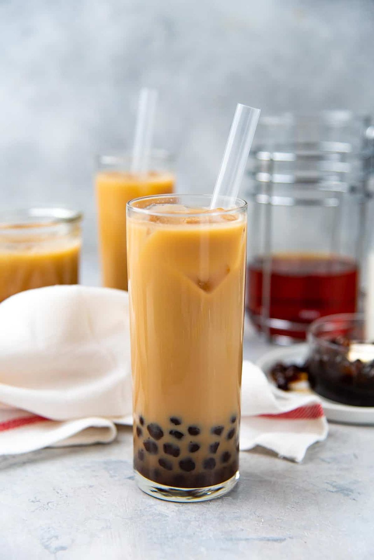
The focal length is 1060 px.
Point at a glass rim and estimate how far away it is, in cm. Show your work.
Position in the image: (187, 214)
Edge pixels: (126, 205), (247, 205)
Size in the image = 247 - 126 = 121 px
Actual size ~ 6.6 cm
Depth = focal length * actual size / size in the image = 1060 * 6.6 / 121 = 57.8 cm
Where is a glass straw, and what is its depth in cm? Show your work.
Position in the image: (236, 155)
Edge pixels: (221, 205), (249, 107)
Size in the image = sqrt((249 - 221)**2 + (205 - 107)**2) = 102 px
Actual size ~ 5.6 cm
Depth = focal length * actual size / size in the image = 1060 * 5.6 / 102 = 58.2 cm
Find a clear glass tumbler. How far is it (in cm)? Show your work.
Position in the image: (185, 343)
Edge pixels: (185, 195), (188, 499)
Size in the image = sqrt((188 - 185)**2 + (499 - 195)**2) = 304 px
Actual size ~ 16.7 cm
Depth = focal length * actual size / size in the image = 1060 * 16.7 / 304 = 58.2 cm
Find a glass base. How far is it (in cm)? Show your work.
Position in the image: (184, 491)
Edge pixels: (141, 489), (230, 489)
Size in the image = 230 - 141 = 89 px
Actual size ~ 5.0 cm
Depth = focal length * actual size / size in the image = 1060 * 5.0 / 89 = 59.6 cm
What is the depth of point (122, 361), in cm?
68.8
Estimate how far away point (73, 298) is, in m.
0.68
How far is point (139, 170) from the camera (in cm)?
87.3
